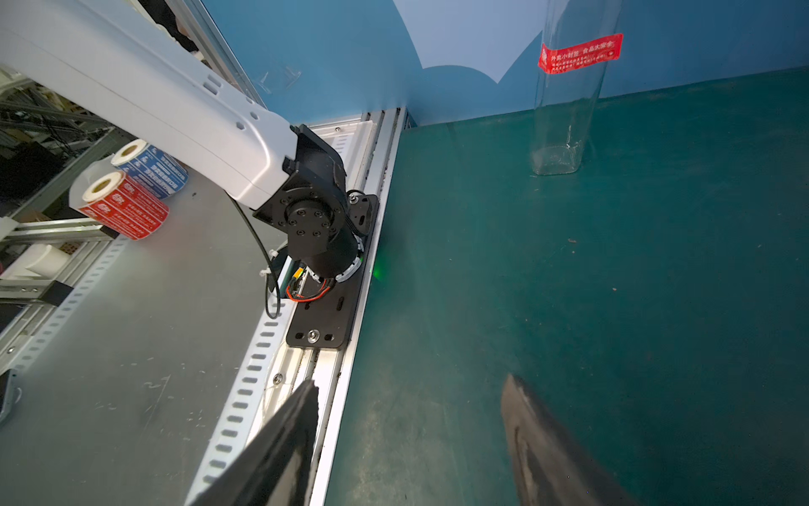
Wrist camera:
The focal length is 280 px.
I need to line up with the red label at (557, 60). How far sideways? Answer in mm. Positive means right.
141
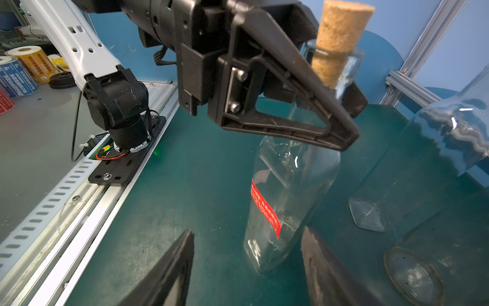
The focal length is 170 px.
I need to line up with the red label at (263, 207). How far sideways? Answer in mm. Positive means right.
17
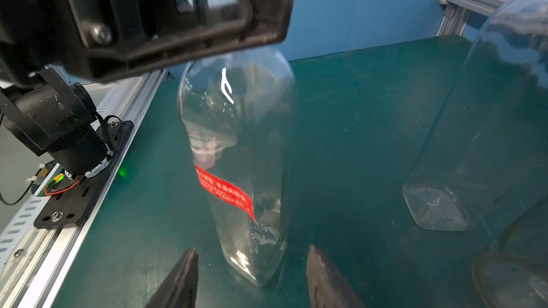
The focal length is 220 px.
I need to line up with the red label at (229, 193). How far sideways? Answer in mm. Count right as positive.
-12
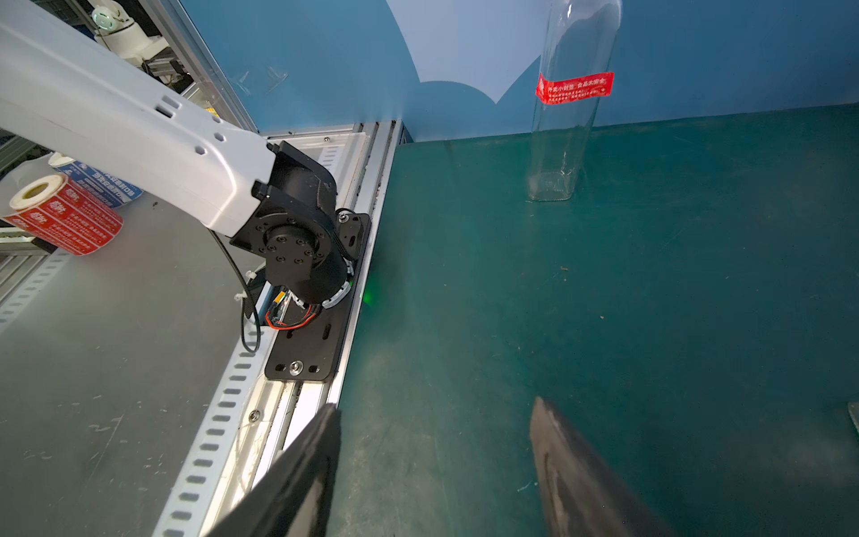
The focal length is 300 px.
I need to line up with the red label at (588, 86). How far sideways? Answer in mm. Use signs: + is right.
143
